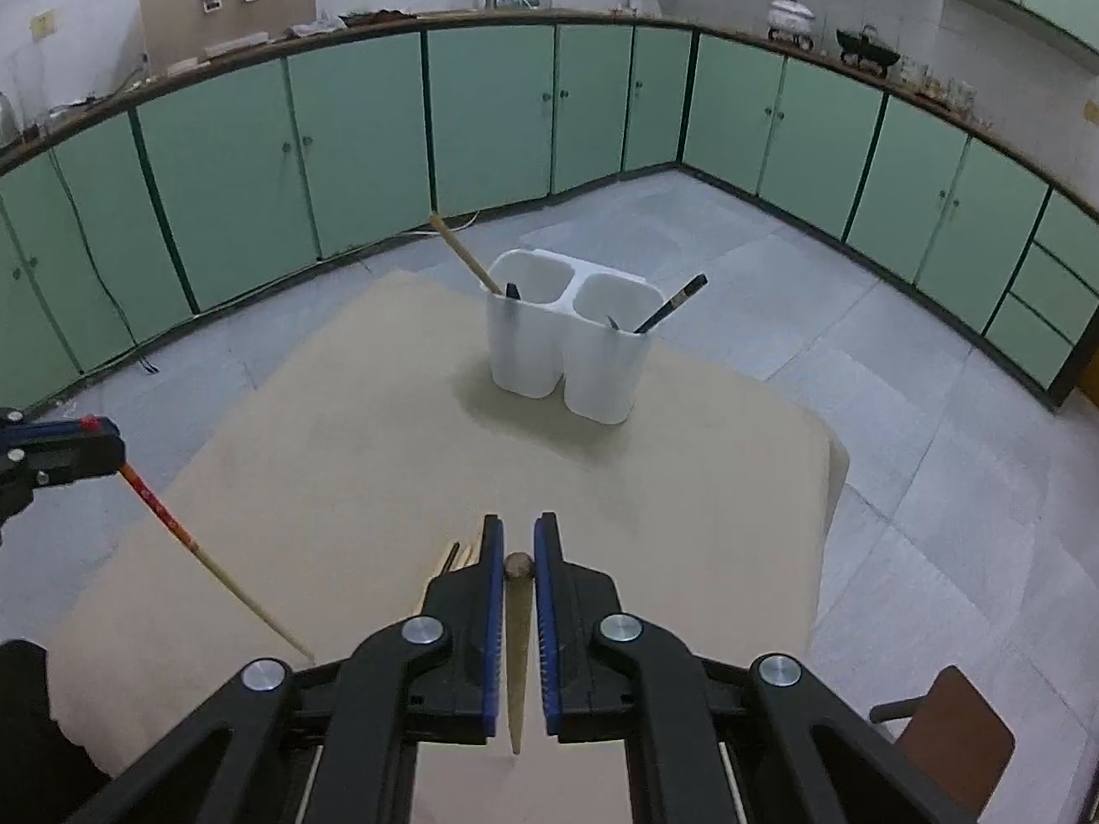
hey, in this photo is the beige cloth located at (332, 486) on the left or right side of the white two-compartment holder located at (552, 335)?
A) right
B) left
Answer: B)
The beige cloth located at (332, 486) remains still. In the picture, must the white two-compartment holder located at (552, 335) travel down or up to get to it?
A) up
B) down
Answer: B)
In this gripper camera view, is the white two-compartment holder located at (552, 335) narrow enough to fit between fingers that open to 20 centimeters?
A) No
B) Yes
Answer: B)
